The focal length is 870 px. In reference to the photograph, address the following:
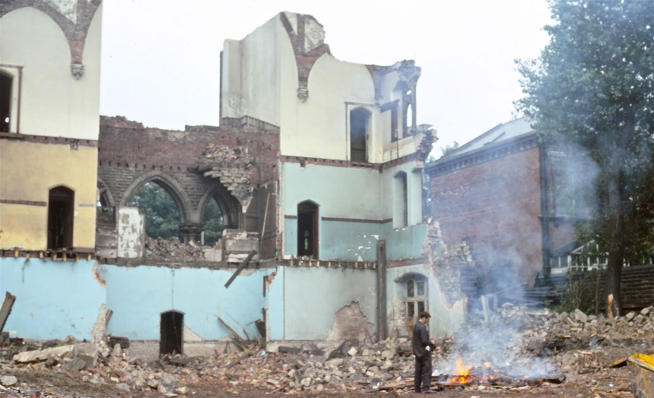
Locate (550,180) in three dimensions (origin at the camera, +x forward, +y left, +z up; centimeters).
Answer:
(3297, -846, 70)

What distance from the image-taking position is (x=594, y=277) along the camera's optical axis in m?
25.2

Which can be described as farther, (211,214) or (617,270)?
(211,214)

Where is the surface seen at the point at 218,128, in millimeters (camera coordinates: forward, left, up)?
(28578, 3557, 2304)

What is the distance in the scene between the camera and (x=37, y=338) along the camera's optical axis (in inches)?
907

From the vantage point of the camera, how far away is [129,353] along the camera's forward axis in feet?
82.4

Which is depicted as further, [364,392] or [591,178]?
[591,178]

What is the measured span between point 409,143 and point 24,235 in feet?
39.4

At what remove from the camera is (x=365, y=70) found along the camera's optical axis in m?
29.4

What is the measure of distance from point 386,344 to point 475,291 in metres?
3.25

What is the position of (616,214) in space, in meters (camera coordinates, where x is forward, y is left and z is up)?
(22.89, -7.59, -0.40)

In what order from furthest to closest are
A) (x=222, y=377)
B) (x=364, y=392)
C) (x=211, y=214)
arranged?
(x=211, y=214), (x=222, y=377), (x=364, y=392)

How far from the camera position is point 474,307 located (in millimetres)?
24688

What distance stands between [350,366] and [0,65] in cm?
1273

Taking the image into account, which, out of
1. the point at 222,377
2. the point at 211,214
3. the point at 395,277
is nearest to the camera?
the point at 222,377

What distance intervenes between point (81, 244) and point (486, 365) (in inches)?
449

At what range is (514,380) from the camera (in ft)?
61.1

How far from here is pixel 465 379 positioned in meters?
19.2

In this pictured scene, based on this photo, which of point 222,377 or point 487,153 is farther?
point 487,153

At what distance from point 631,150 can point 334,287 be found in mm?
9818

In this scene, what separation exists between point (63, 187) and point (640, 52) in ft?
51.9

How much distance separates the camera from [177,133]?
28219 millimetres

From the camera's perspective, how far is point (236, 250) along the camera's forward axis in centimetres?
2758
